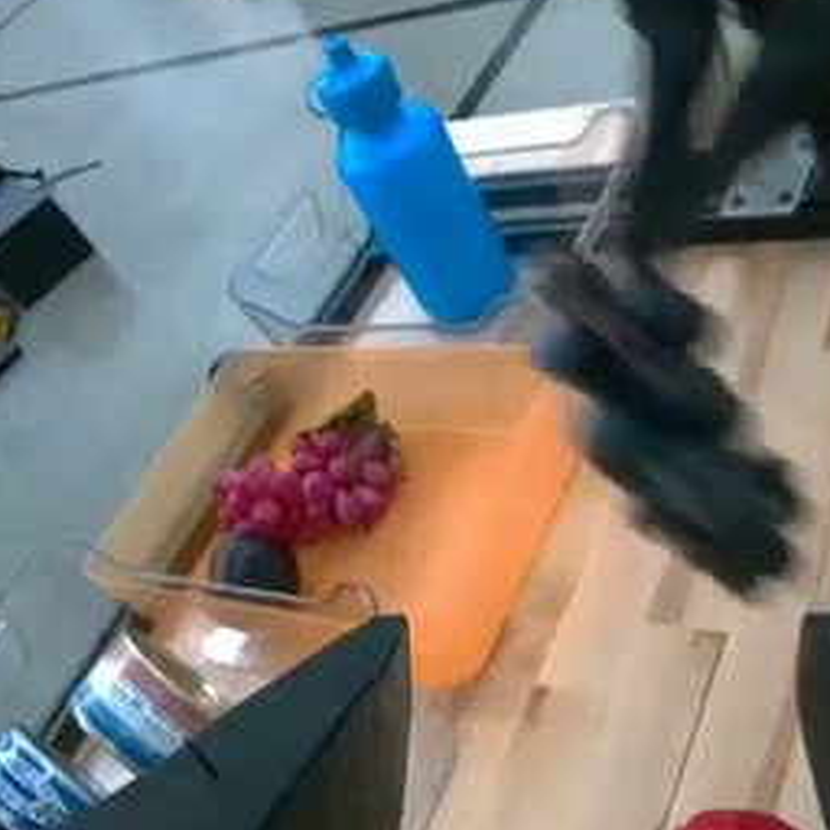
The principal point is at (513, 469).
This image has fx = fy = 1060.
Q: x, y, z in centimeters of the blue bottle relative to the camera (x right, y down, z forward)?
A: (-7.0, -18.6, 64.4)
